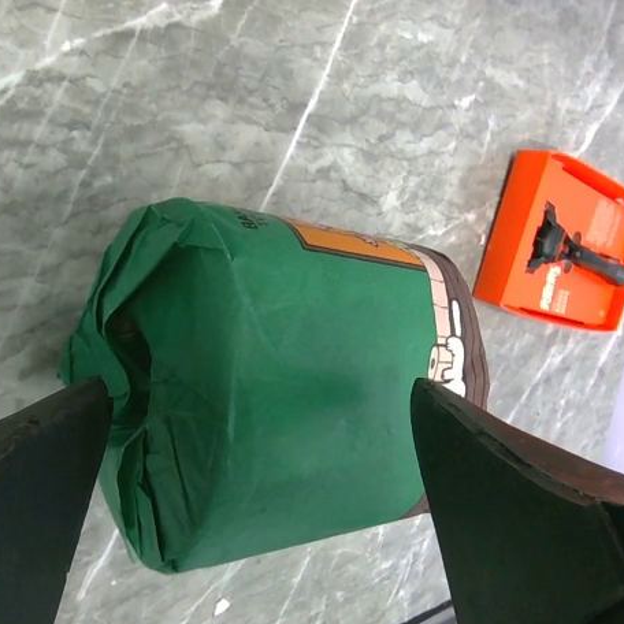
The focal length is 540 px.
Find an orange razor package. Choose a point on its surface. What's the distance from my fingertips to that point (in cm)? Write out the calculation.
Where the fingertips would meet: at (258, 392), depth ≈ 14.9 cm
Orange razor package: at (569, 231), depth ≈ 37.0 cm
Forward = object depth - fingertip depth = 37.0 - 14.9 = 22.1 cm
Right of the fingertips ≈ 20.8 cm
Down from the fingertips ≈ -8.3 cm
Total distance = √(forward² + right² + down²) = √(22.1² + 20.8² + (-8.3)²) = 31.5 cm
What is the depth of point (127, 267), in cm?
15.5
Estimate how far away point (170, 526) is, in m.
0.144
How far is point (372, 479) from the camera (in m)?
0.162
